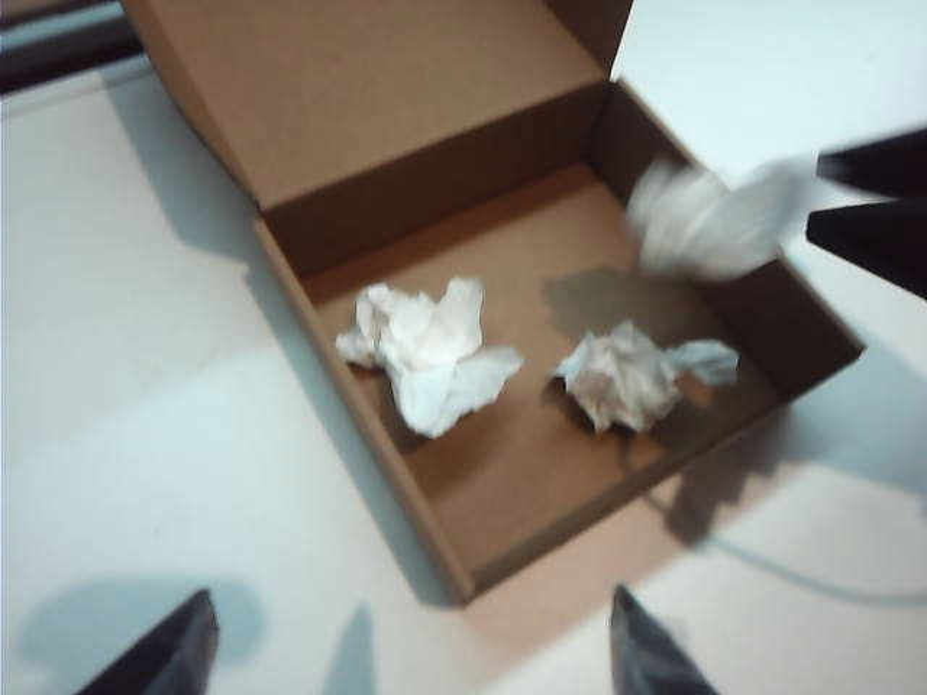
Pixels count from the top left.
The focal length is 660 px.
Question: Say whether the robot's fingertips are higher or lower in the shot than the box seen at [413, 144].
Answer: lower

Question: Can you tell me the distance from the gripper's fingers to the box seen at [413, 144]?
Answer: approx. 0.259 m

